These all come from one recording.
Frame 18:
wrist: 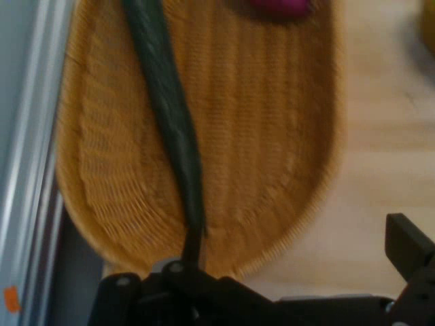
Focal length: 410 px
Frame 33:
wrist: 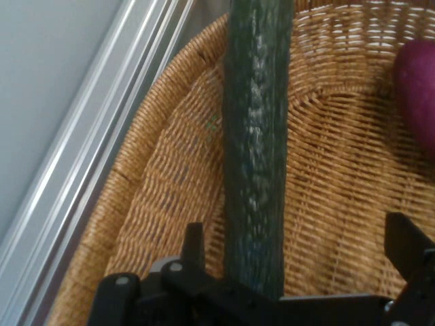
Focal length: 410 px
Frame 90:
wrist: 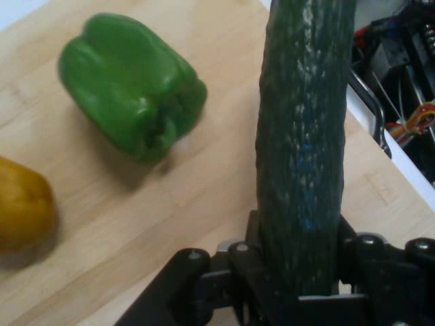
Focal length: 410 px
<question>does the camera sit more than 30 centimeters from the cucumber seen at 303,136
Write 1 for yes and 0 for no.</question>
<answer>0</answer>
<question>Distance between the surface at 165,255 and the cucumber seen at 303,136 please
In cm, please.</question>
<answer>14.8 centimeters.</answer>
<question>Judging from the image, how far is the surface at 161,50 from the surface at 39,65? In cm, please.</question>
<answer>11.8 centimeters.</answer>
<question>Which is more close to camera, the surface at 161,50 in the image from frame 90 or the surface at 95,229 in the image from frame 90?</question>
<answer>The surface at 161,50 in the image from frame 90.</answer>
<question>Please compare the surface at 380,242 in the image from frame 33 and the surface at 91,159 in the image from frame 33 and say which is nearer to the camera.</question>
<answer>The surface at 380,242 in the image from frame 33.</answer>
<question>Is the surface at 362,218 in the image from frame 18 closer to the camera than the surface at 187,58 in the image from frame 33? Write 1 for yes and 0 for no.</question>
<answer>0</answer>
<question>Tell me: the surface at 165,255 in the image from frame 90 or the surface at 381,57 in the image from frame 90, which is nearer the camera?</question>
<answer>The surface at 165,255 in the image from frame 90.</answer>
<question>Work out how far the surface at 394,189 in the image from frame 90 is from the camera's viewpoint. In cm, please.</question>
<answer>25.9 centimeters.</answer>
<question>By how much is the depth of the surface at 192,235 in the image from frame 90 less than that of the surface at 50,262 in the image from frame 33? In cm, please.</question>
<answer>6.5 centimeters.</answer>
